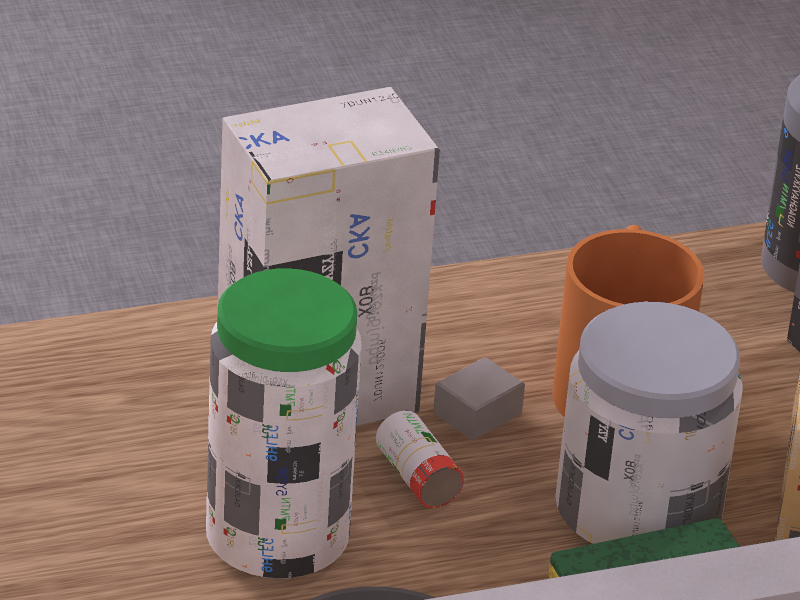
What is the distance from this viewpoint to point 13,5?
3069 mm

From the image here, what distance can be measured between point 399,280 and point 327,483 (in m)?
0.135

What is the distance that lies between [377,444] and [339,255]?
11.0cm

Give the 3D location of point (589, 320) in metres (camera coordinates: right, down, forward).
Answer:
(0.098, 0.011, 1.526)

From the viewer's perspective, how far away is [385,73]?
3003mm

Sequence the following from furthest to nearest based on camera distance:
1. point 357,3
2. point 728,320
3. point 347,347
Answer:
1. point 357,3
2. point 728,320
3. point 347,347

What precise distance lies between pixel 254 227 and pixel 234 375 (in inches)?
4.37

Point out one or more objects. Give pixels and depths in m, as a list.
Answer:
- battery [419,459]: 1.501 m
- block [478,398]: 1.547 m

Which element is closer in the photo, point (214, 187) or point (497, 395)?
point (497, 395)

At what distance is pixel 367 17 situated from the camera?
309.0 cm

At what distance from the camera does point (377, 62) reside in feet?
9.907

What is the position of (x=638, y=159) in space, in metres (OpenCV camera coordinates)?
(0.234, -0.138, 2.902)

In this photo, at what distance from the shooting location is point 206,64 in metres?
2.998

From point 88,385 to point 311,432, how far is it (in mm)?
214

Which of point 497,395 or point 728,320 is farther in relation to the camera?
point 728,320

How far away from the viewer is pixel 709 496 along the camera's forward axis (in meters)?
1.470

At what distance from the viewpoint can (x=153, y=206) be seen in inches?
109.80

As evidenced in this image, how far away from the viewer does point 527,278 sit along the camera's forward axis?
5.494 feet
